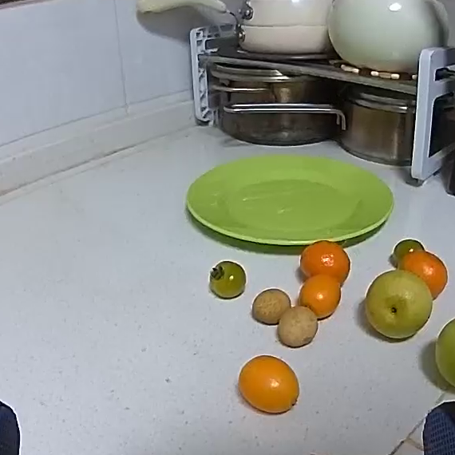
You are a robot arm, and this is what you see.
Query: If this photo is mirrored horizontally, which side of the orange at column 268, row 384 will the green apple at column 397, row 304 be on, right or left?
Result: Left
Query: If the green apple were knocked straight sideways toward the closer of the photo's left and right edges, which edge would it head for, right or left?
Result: Right
